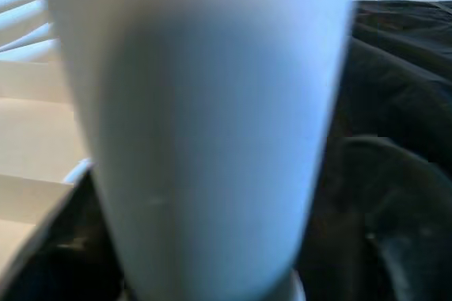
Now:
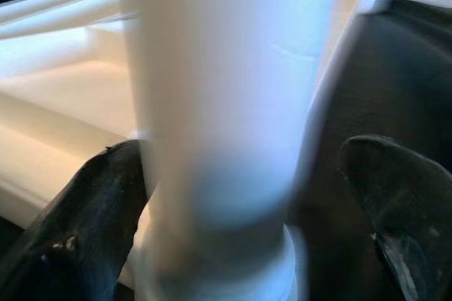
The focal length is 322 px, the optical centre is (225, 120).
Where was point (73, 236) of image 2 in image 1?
on the gripper
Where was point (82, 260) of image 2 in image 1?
on the gripper
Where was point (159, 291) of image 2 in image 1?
out of view
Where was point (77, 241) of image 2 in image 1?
on the gripper
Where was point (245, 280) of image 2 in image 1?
out of view
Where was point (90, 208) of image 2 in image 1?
on the gripper
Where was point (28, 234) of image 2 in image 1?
on the gripper
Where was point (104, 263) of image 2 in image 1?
on the gripper
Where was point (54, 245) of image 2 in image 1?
on the gripper
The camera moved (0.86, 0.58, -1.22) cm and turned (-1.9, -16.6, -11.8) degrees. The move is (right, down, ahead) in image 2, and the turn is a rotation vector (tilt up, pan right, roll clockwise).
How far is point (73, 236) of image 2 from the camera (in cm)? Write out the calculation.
Same point in image 1: it moves with the camera, so can't triangulate
Estimated depth ≈ 6.0 cm
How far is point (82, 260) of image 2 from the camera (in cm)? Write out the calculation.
Same point in image 1: it moves with the camera, so can't triangulate
Estimated depth ≈ 6.2 cm
